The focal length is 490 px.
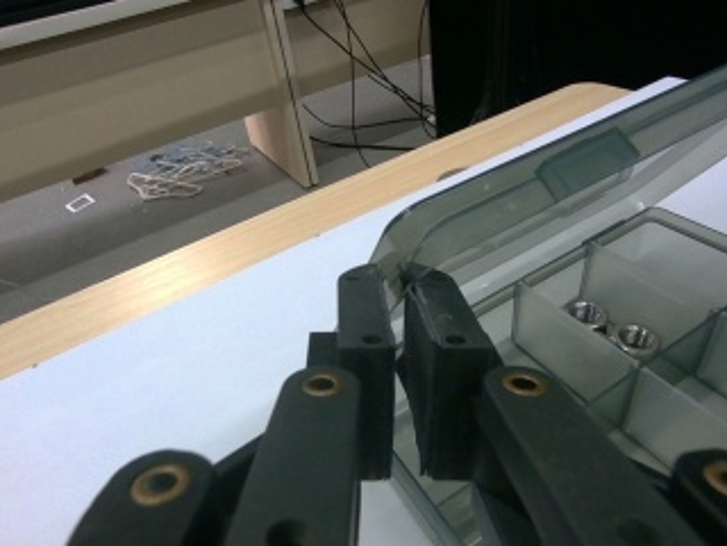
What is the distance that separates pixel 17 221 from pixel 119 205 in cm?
42.9

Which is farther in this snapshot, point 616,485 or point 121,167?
point 121,167

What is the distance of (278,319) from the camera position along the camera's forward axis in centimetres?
29.7

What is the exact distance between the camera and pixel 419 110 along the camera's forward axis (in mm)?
2117

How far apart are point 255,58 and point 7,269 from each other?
111.7 cm

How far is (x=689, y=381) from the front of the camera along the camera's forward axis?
0.733ft

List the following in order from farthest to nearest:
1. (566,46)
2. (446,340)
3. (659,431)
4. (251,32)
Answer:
(251,32) → (566,46) → (659,431) → (446,340)

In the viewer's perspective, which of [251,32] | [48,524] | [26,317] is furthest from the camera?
[251,32]

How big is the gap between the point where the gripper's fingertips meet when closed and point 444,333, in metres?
0.033

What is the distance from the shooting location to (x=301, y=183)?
6.016ft

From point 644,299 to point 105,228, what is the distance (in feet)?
6.270

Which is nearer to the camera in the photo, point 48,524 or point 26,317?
point 48,524

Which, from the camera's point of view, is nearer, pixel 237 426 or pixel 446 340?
pixel 446 340

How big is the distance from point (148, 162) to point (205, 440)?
2237mm

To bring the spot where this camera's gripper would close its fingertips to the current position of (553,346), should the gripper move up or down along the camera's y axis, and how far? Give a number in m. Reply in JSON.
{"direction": "down", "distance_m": 0.026}

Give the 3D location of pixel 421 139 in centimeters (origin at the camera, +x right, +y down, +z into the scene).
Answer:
(23.1, -53.4, 198.7)

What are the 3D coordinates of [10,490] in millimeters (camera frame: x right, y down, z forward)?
(-167, 102, 226)

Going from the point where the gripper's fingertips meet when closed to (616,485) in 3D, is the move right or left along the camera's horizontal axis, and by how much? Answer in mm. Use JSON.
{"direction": "right", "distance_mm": 20}

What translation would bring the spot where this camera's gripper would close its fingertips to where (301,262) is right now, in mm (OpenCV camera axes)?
(-50, -15, 224)

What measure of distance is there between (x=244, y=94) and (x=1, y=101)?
2.125ft

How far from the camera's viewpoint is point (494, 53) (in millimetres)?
1274

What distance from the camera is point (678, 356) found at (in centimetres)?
20.2

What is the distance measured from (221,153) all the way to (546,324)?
7.074 ft

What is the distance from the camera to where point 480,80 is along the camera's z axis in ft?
4.549

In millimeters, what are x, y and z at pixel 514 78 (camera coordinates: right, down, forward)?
(394, -508, 1296)

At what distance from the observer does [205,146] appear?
2.265 metres

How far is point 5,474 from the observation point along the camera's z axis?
0.766 feet
